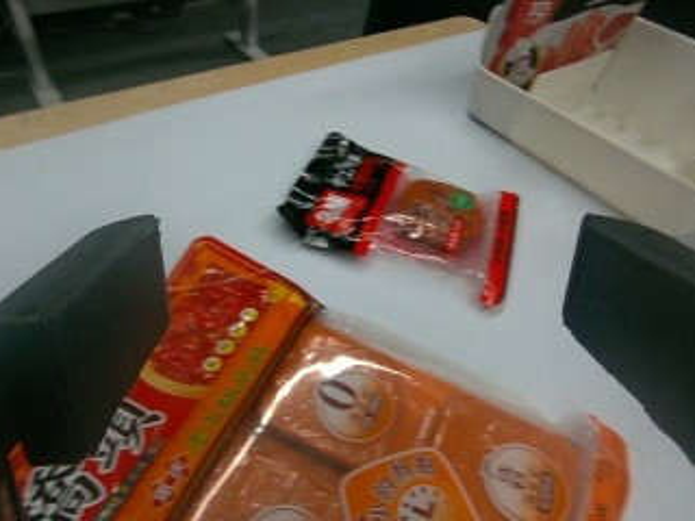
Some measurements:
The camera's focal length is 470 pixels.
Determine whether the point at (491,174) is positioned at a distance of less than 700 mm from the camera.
Yes.

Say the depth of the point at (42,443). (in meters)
It's 0.060 m away.

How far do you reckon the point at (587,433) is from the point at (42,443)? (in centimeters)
They're about 24.5 cm apart.

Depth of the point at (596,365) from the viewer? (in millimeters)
275 mm.

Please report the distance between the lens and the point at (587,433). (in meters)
It's about 0.235 m away.

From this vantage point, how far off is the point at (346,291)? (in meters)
Close to 0.284 m.

